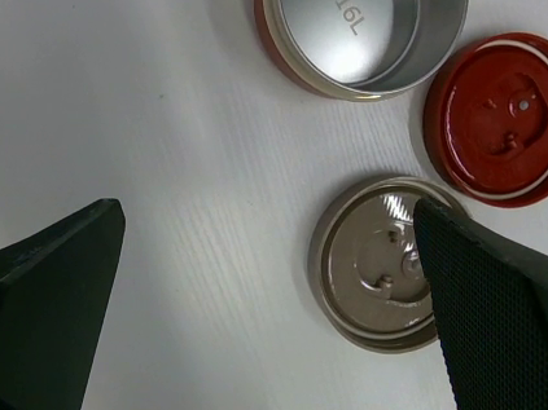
lateral delta fingertips to the red lid at (507,118)
[centimetres]
Answer: 16.6 cm to the right
What lateral offset do the fingertips have to make up to be aligned with the tan lid at (384,263), in centimetres?
Answer: 7.9 cm to the right
Along the tool's pointing axis, how far past the tip is the red lid at (507,118), in centimetres?
Answer: approx. 15.7 cm
